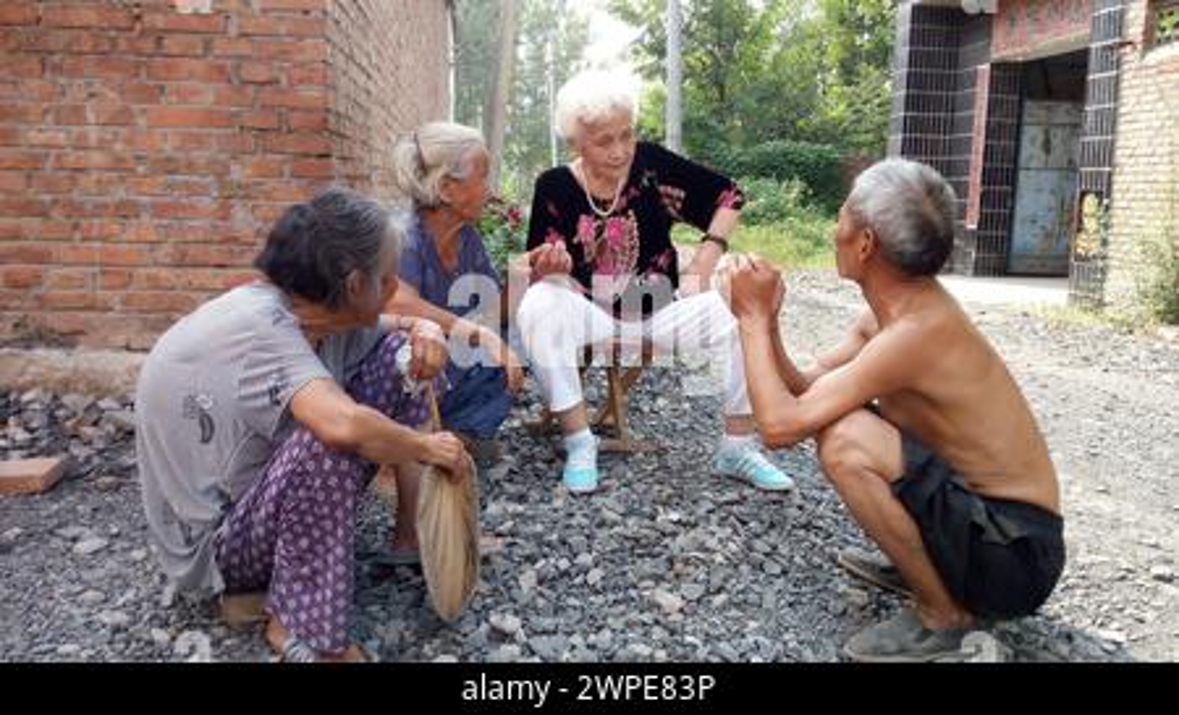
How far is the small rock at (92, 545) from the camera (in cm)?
305.9
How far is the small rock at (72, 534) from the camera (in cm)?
314.8
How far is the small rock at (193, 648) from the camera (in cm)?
244.7
